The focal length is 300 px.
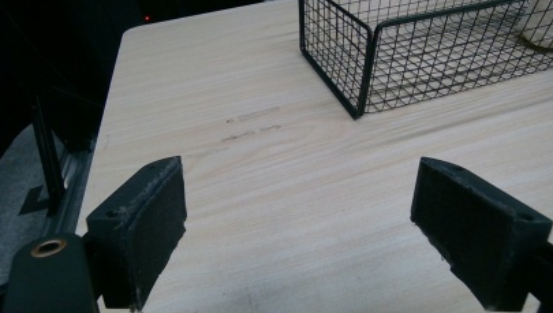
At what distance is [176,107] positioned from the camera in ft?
0.993

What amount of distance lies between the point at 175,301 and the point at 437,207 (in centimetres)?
14.7

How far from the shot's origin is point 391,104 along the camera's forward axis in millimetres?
275

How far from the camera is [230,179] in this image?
0.745ft

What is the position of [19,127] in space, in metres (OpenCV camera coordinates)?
(-1.015, -0.113, 1.142)

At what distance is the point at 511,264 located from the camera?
0.065m

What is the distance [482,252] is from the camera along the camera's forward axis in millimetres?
71

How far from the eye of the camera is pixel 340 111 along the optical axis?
0.900 feet

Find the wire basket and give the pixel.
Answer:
(365,73)

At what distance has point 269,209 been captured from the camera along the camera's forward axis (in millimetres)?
204

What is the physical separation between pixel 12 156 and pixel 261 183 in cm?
161.4

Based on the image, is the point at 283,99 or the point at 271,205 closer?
the point at 271,205

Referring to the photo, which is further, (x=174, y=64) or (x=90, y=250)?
(x=174, y=64)

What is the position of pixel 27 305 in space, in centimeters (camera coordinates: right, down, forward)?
(-3.9, 2.3, 4.6)

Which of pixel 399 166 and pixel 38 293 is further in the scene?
pixel 399 166

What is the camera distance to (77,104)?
1249 mm

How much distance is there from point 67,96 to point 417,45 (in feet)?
4.429

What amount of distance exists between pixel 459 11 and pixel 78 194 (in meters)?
1.304
